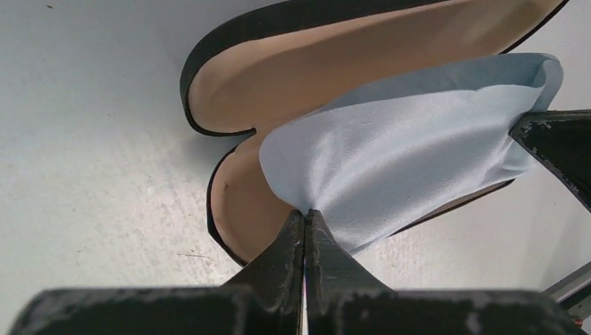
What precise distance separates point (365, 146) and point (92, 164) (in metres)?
0.104

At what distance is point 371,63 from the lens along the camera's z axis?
0.147 m

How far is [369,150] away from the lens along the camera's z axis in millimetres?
158

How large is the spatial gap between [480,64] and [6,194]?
0.185 metres

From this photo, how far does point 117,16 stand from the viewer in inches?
4.93

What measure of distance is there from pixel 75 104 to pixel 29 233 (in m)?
0.054

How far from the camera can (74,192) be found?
14.7 centimetres

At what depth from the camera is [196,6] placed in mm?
133

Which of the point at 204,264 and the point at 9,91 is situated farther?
the point at 204,264

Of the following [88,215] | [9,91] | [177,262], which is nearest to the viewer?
[9,91]

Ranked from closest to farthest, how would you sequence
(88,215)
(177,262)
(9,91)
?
1. (9,91)
2. (88,215)
3. (177,262)

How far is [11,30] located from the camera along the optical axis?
11.6cm

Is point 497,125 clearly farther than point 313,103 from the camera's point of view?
Yes

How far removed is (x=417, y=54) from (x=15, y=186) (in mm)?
157

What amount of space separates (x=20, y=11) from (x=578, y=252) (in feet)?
1.676

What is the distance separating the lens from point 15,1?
0.371ft

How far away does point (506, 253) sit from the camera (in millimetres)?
330

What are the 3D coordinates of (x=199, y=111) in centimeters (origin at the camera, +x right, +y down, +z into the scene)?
(-3.1, -1.8, 12.7)

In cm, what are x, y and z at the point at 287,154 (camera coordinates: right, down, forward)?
(-0.3, -0.5, 14.8)

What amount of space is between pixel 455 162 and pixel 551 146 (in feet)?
0.133

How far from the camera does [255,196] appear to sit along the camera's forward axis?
15.7cm

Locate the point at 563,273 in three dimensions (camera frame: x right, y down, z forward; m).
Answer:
(0.302, 0.119, 0.418)

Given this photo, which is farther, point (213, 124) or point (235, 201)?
point (235, 201)
